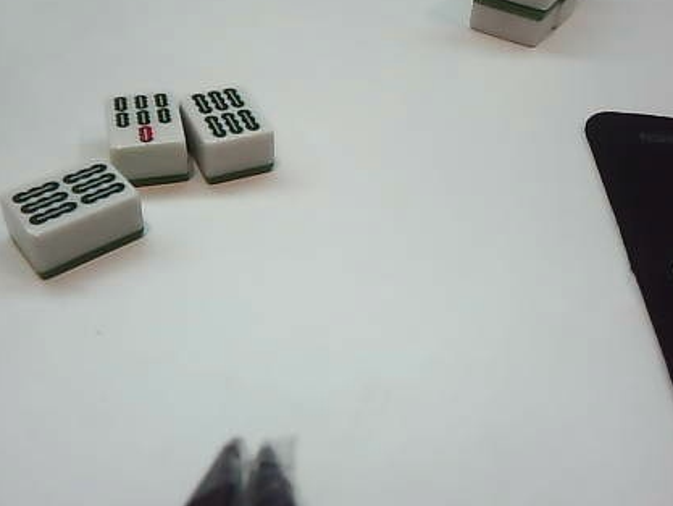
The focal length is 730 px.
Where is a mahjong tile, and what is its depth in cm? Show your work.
Position in the image: (71, 215)
Edge pixels: (13, 240), (135, 189)
Size in pixels = √((135 − 13)² + (240 − 189)²) = 132 px
Physical size ≈ 4.8 cm
Depth = focal length × physical size / size in pixels = 730 × 4.8 / 132 = 26.5 cm
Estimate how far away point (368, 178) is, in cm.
33.4
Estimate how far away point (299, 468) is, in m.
0.220
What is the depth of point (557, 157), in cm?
35.3
